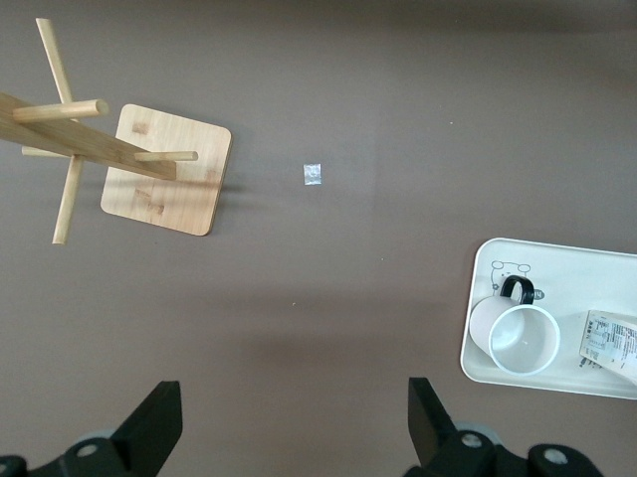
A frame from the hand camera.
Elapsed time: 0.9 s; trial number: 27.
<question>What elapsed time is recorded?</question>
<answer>0.9 s</answer>
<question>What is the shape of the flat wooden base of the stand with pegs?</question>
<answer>A rounded square</answer>
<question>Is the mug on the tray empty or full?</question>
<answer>It appears empty</answer>
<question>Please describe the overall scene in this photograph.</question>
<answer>A wooden stand with several pegs is at the upper left of a plain grey-brown surface, and a small pale square lies near the upper middle. At the right, a white tray holds a white mug with a black handle and a white carton bearing printed text. Two black gripper parts are visible along the bottom edge.</answer>
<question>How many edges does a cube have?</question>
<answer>Twelve edges</answer>
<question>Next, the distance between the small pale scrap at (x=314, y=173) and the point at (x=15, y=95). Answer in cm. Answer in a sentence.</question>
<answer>Going straight from the small pale scrap at (x=314, y=173) to the point at (x=15, y=95) covers 44.5 cm.</answer>
